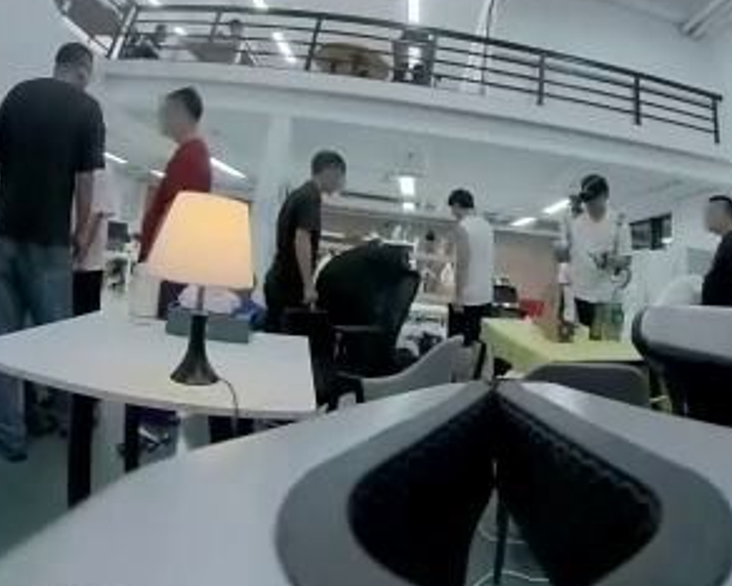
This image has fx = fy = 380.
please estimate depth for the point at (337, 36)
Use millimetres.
3666 millimetres
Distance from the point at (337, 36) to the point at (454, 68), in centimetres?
138.5 centimetres
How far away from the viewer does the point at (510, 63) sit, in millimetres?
3366 millimetres
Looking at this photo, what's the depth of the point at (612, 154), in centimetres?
318.7 centimetres
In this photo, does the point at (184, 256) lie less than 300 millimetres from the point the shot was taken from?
No
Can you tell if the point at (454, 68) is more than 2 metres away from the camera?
Yes
